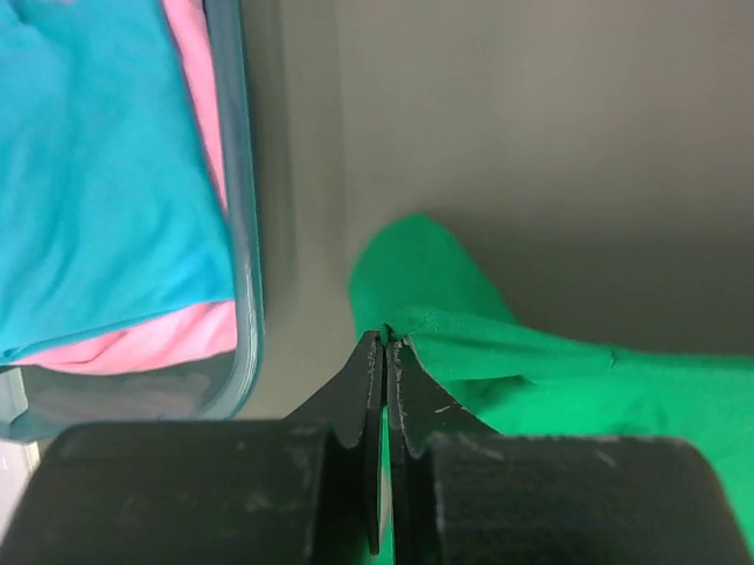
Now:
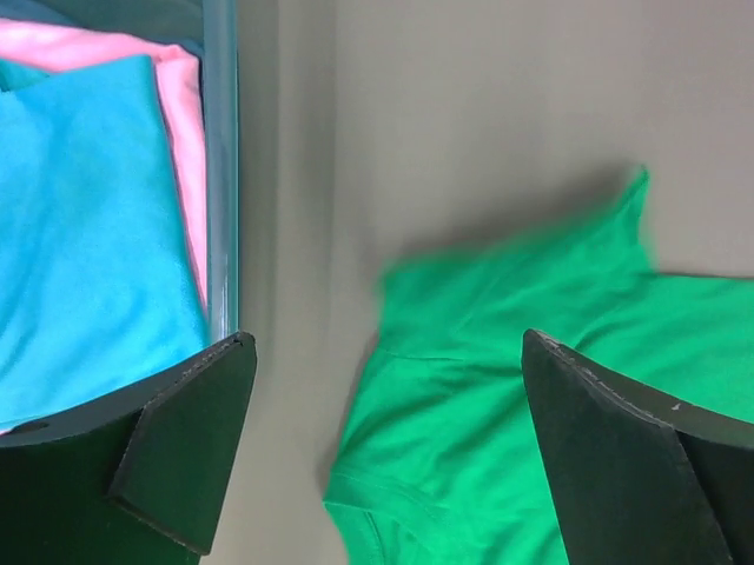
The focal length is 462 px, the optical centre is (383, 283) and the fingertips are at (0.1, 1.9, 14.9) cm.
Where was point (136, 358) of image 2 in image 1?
[167, 268]
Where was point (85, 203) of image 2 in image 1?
[107, 121]
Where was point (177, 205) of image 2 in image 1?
[192, 117]
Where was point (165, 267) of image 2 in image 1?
[187, 179]
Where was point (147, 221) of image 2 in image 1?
[167, 135]
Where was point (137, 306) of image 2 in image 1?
[164, 217]
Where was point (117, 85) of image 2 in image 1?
[126, 6]
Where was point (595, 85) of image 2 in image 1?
out of view
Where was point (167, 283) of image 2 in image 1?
[190, 193]
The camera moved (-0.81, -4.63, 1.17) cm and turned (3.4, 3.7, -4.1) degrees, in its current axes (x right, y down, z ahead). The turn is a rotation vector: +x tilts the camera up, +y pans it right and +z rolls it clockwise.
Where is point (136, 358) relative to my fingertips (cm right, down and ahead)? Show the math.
Same point in image 1: (167, 268)
Lens distortion: small
Without the rotation = (167, 268) rotated by (-3.4, -3.7, 4.1) degrees = (130, 278)
Parallax in y = 278 - 358 = -80 px
Pixels from centre = 278 - 283 = -5 px
Depth = (focal length * move down - pixels from centre * move ahead) / parallax = (462 * (-4.63) - (-5) * 1.17) / (-80) = (-2139.06 - (-5.85)) / (-80) = -2133.21 / (-80) = 26.7 cm
Right of the camera ~ -14.5 cm
Down from the camera ~ 4.4 cm
From the fingertips = (right, down, depth) - fingertips = (-14.5, 4.4, 26.7) - (0.1, 1.9, 14.9) = (-14.6, 2.5, 11.8) cm
Between the fingers? no
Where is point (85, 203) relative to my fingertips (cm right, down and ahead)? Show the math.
Same point in image 1: (107, 121)
Lens distortion: small
Without the rotation = (107, 121) rotated by (-3.4, -3.7, 4.1) degrees = (83, 125)
Parallax in y = 125 - 203 = -78 px
Pixels from centre = 125 - 283 = -158 px
Depth = (focal length * move down - pixels from centre * move ahead) / parallax = (462 * (-4.63) - (-158) * 1.17) / (-78) = (-2139.06 - (-184.86)) / (-78) = -1954.2 / (-78) = 25.1 cm
Right of the camera ~ -16.4 cm
Down from the camera ~ -4.4 cm
From the fingertips = (right, down, depth) - fingertips = (-16.4, -4.4, 25.1) - (0.1, 1.9, 14.9) = (-16.5, -6.3, 10.2) cm
Between the fingers? no
